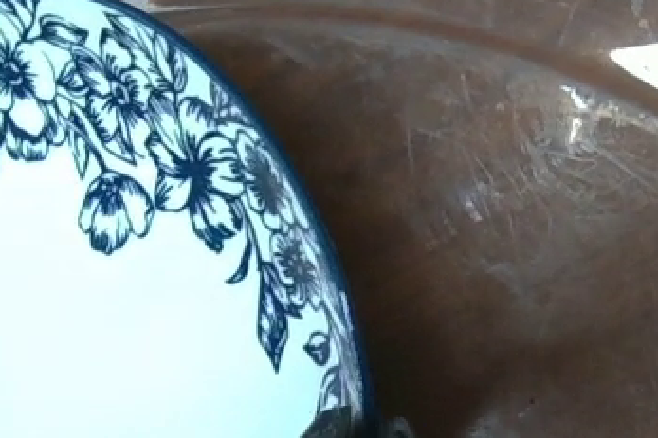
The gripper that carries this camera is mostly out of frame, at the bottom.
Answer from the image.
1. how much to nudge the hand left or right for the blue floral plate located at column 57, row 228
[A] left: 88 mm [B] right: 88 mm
A
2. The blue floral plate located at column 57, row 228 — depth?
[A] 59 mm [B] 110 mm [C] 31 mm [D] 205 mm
D
